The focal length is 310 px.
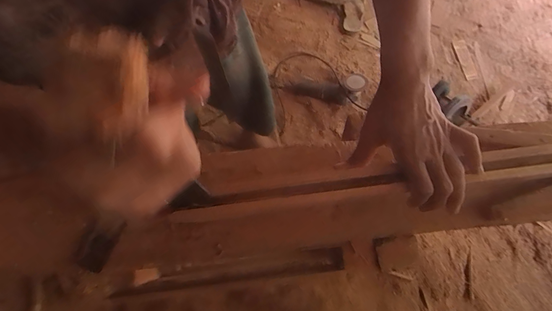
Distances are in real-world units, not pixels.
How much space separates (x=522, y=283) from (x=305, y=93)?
1.017 meters

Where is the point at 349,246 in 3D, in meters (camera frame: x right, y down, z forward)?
(0.118, 0.144, 0.493)

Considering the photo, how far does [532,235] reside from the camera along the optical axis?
1.056 meters

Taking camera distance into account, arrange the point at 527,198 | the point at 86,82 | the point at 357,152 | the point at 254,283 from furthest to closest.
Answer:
1. the point at 254,283
2. the point at 527,198
3. the point at 357,152
4. the point at 86,82

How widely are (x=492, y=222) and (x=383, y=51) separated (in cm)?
31.4

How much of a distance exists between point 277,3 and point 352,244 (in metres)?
1.218

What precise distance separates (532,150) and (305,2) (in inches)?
49.33

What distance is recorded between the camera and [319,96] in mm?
1272

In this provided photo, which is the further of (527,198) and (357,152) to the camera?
(527,198)

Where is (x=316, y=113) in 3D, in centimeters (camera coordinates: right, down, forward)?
(17.0, -17.2, 126.4)

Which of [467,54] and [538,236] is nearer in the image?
[538,236]

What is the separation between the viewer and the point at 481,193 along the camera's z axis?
46.6 cm

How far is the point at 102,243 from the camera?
1.462ft

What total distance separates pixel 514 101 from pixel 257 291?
1218 mm

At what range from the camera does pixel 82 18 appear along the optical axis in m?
0.272

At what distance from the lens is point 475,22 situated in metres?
1.343

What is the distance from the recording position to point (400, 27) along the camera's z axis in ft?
1.068

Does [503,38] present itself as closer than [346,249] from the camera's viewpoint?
No

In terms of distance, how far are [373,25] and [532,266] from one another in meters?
1.090

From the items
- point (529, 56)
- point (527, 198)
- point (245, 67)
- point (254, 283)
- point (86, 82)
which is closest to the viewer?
point (86, 82)

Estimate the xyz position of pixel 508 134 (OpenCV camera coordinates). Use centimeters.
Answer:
(36.1, -3.3, 47.3)

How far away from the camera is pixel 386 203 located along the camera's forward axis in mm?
472

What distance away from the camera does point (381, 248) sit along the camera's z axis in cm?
48.9
